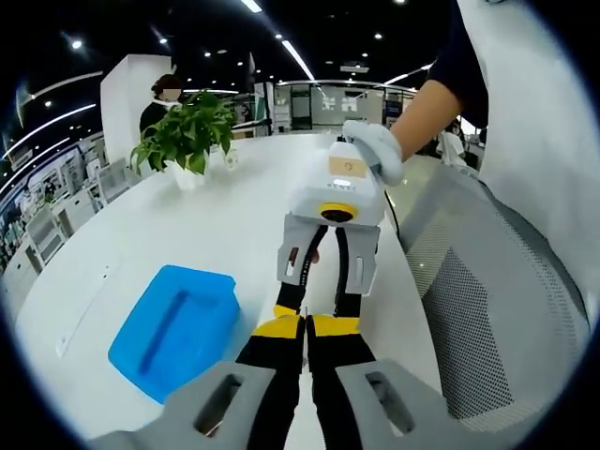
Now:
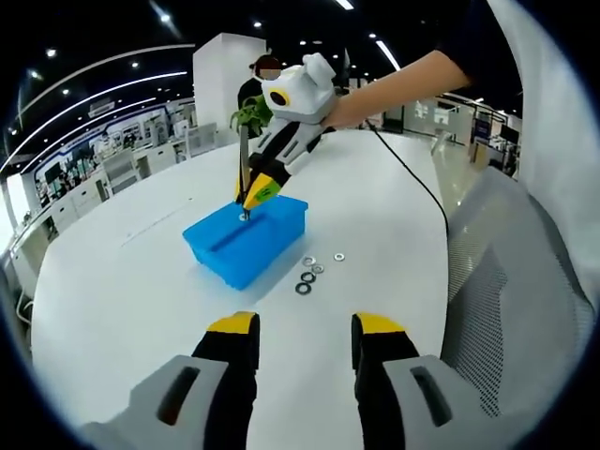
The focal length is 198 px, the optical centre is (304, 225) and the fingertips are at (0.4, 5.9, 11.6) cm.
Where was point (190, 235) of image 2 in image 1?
[117, 354]
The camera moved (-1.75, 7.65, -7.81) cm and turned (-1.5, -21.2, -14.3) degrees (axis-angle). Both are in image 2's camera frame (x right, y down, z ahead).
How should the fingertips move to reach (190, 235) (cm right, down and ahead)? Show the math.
Same point in image 1: (117, 354)
Lens distortion: too large to triangulate
Depth by eye ≈ 26.1 cm
Right of the camera ≈ -16.9 cm
Down from the camera ≈ 1.5 cm
From the fingertips = (right, down, depth) - fingertips = (-16.9, 1.5, 26.1) - (0.4, 5.9, 11.6) = (-17.3, -4.4, 14.5) cm
Would the fingertips close on that exact spot? no
